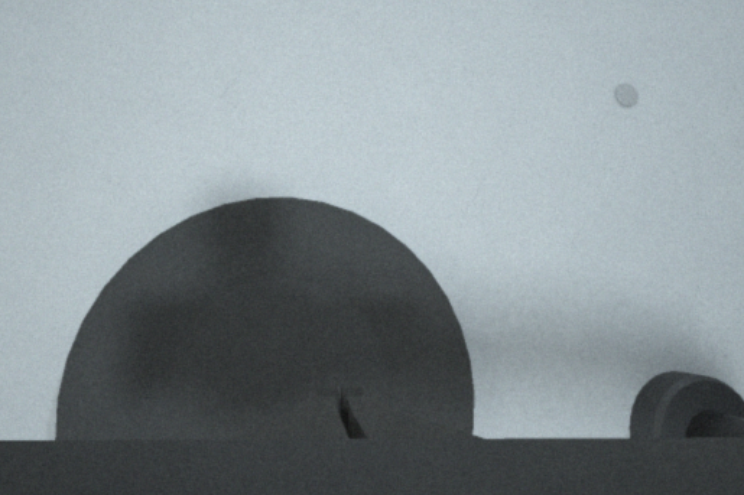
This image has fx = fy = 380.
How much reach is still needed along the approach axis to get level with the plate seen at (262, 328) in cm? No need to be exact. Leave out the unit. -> 10
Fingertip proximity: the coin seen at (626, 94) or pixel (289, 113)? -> pixel (289, 113)
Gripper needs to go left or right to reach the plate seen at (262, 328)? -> left
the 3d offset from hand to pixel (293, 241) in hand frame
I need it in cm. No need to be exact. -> 2 left, 6 up, 11 forward
